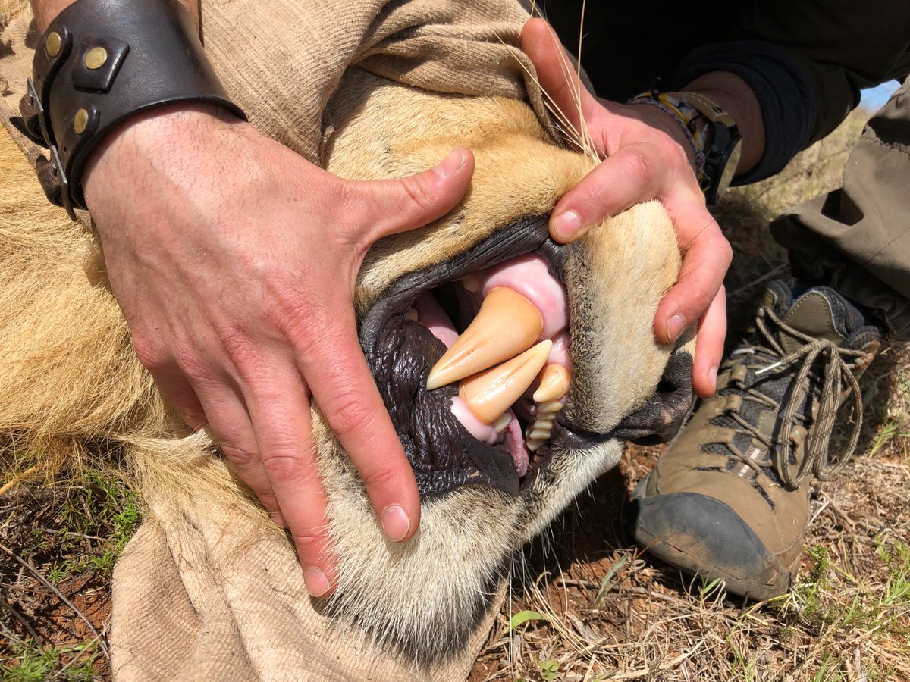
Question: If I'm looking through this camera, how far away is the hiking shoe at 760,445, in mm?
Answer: 546 millimeters

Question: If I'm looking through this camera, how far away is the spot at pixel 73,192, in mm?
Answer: 342 millimeters

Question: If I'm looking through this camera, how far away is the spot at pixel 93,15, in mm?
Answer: 328 millimeters

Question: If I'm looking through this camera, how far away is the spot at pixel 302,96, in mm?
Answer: 343 millimeters

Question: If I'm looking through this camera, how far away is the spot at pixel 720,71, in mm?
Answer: 615 millimeters

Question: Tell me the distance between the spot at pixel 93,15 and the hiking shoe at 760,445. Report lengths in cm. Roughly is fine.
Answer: 44 centimeters

